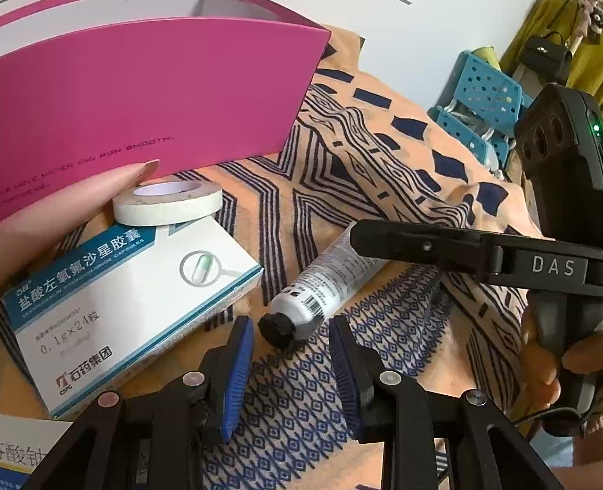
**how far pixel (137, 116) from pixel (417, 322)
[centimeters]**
19.7 cm

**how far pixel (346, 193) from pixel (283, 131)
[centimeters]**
6.7 cm

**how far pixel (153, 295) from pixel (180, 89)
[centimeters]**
10.6 cm

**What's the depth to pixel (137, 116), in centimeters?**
12.6 cm

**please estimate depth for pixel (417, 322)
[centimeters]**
16.1 cm

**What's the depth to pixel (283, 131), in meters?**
0.207 m

